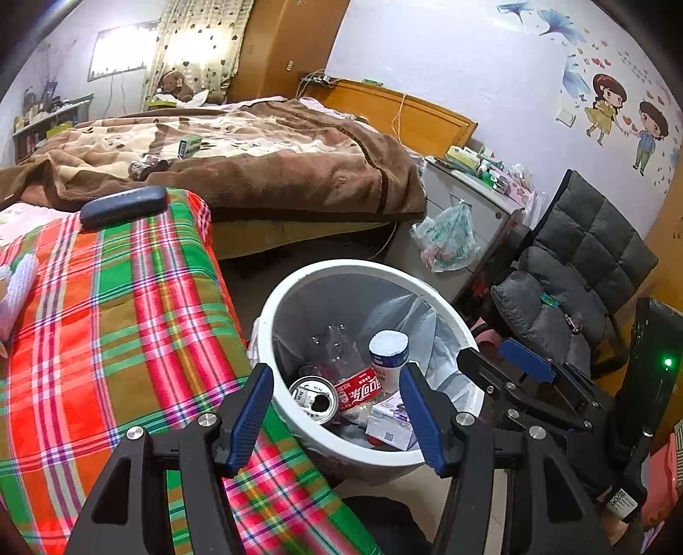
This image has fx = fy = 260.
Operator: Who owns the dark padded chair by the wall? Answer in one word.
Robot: Unknown
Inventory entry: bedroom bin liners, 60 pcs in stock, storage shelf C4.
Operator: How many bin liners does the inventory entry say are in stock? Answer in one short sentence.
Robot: The entry lists 60 pcs of bin liners in stock.
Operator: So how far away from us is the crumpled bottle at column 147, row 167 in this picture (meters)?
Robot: About 0.494 m.
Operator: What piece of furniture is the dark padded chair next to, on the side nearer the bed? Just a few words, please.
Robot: A grey bedside cabinet
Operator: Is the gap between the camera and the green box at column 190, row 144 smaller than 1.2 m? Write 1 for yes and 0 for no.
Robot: 1
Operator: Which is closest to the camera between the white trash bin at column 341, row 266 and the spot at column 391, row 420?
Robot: The spot at column 391, row 420.
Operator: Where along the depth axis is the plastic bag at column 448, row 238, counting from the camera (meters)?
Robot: About 0.879 m.
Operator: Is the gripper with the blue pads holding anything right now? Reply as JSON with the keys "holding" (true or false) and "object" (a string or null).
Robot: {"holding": false, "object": null}
